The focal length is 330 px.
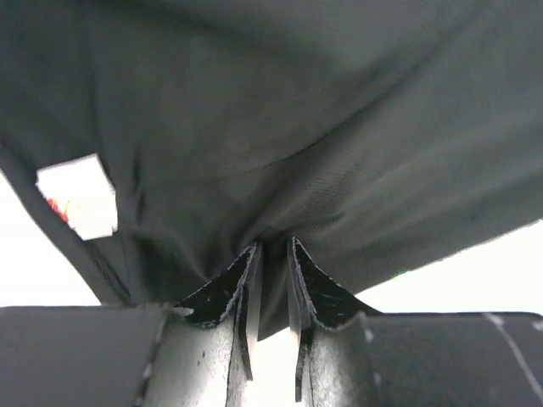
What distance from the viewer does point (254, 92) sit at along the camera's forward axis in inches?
5.16

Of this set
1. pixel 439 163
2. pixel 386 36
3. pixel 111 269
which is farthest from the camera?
pixel 111 269

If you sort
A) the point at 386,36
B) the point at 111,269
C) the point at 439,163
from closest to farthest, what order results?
the point at 386,36, the point at 439,163, the point at 111,269

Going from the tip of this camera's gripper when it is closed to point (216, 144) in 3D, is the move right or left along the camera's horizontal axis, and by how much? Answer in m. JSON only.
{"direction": "left", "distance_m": 0.023}

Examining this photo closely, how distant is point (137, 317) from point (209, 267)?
0.417 feet

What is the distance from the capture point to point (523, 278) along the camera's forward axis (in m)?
0.177

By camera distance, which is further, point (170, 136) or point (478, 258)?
point (478, 258)

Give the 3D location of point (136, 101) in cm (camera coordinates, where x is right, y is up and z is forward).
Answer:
(-5.8, 4.3, 13.6)

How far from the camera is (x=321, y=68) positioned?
0.413 ft

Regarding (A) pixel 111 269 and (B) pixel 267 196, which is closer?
(B) pixel 267 196

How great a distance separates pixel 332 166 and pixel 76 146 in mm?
110

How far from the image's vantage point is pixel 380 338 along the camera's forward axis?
37mm

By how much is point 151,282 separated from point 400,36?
0.157m

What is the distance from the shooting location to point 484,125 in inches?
5.52

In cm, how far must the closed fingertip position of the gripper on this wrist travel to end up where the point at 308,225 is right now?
1.9

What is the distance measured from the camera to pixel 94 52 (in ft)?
0.418

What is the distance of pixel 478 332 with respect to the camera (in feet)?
0.106

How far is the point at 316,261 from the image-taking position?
0.160 meters

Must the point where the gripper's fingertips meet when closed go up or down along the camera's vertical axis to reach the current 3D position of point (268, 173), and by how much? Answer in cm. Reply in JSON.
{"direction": "up", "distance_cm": 3.2}

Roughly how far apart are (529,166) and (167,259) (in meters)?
0.176

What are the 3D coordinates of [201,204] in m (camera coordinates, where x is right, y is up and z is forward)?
(-0.034, 0.000, 0.150)

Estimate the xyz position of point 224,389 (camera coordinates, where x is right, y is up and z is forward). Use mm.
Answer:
(-11, -41, 73)

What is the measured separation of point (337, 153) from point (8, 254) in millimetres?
154

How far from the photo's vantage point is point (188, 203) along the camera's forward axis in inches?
5.90

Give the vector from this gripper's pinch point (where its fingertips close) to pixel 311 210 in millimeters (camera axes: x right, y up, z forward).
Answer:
(17, 16, -2)

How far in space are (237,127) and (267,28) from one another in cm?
3.8

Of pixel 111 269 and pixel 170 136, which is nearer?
pixel 170 136
